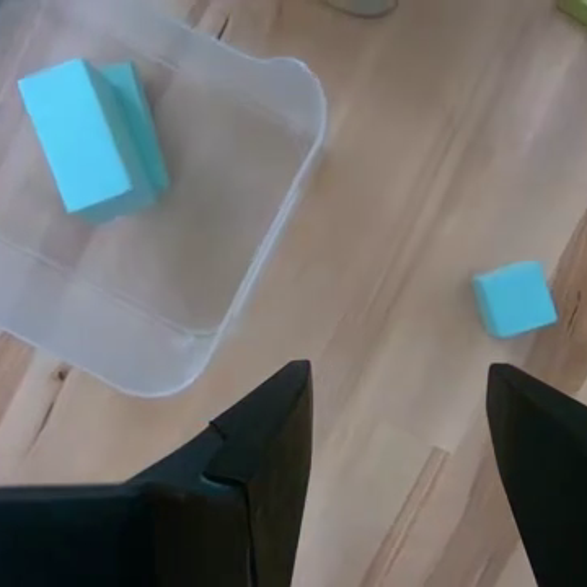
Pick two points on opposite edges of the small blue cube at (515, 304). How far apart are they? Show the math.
Physical size ≈ 3.1 cm
Endpoints: (503, 268), (525, 331)
Size in pixels = √((525 − 503)² + (331 − 268)²) = 67 px
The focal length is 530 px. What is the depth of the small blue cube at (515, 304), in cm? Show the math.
Distance from the camera = focal length × physical size / size in pixels = 530 × 3.1 / 67 = 24.5 cm
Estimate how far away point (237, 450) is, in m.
0.069
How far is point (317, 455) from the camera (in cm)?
27.4
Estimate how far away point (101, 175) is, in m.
0.218
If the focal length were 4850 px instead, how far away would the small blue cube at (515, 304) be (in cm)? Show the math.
Distance from the camera = focal length × physical size / size in pixels = 4850 × 3.1 / 67 = 224.4 cm
